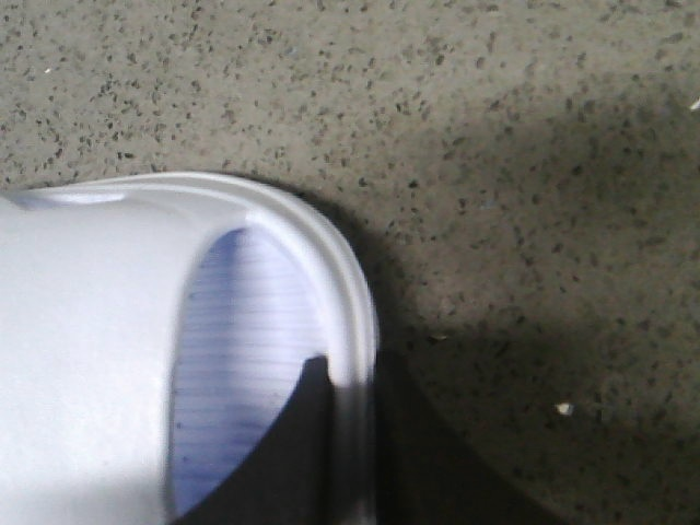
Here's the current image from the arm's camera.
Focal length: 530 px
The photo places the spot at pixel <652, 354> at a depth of 4.8 inches.
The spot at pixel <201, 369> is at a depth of 5.9 inches.
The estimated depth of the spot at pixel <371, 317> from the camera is 4.9 inches.
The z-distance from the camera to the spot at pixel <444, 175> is 5.5 inches.
